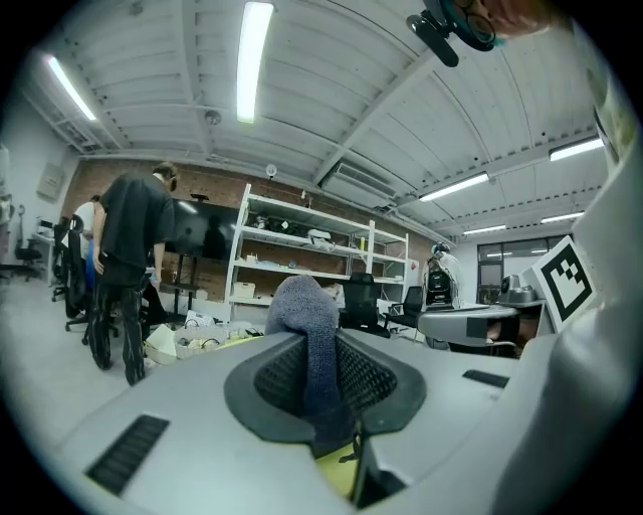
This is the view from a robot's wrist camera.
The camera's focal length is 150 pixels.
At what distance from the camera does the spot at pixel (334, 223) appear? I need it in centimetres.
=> 257.3cm
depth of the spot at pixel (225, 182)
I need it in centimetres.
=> 225.7cm
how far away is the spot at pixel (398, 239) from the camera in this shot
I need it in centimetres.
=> 294.1cm
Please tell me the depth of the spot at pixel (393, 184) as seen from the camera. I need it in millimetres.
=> 2843mm
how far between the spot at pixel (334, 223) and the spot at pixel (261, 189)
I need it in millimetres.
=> 1434mm
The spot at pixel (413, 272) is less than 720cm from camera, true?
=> Yes
